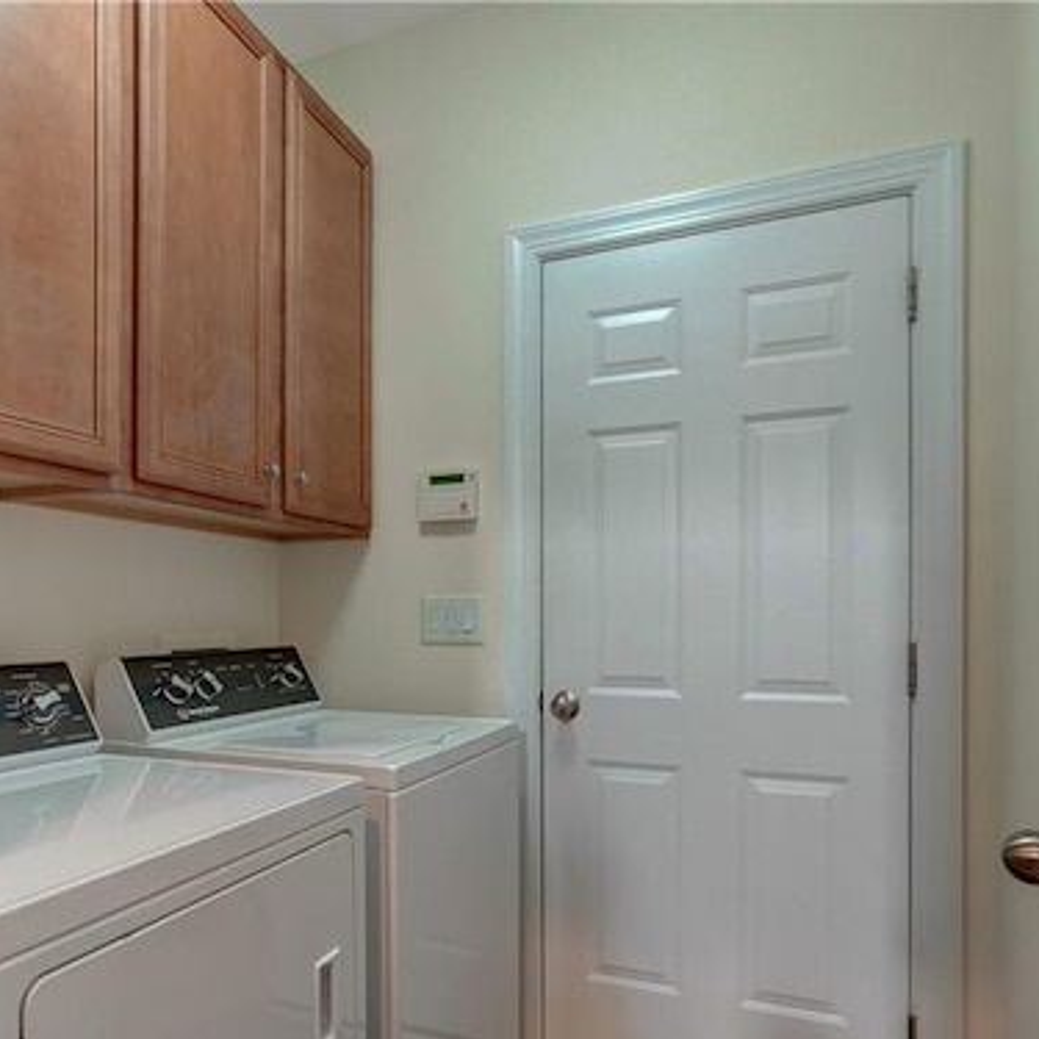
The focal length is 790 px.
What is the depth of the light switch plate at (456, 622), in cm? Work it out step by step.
Endpoints: (420, 619), (484, 619)
Physical size ≈ 17.8 cm
Apparent size = 484 - 420 = 64 px
Distance from the camera = focal length * physical size / apparent size = 790 * 17.8 / 64 = 219.7 cm
